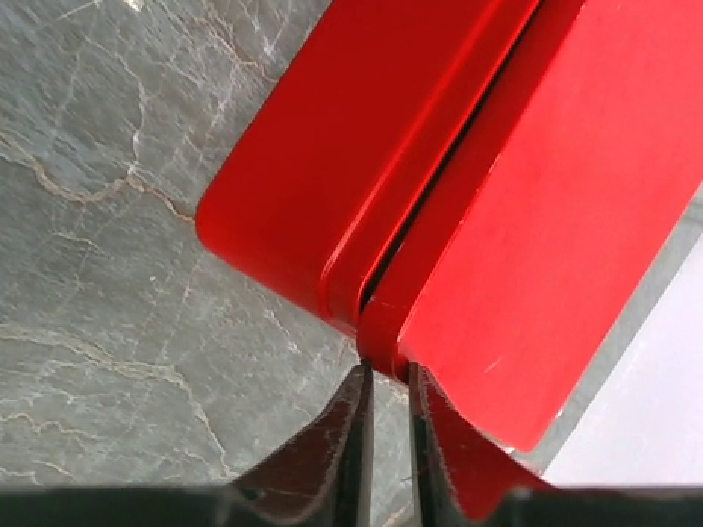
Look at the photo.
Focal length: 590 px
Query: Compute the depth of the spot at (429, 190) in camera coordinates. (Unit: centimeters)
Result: About 14.5cm
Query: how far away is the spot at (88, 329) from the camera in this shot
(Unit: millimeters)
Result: About 167mm
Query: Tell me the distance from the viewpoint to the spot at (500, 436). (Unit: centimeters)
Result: About 23.1cm
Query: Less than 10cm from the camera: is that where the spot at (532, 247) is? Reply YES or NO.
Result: NO
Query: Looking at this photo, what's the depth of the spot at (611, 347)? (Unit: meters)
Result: About 0.593m
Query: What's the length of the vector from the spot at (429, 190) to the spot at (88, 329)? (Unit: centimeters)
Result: About 10.0cm
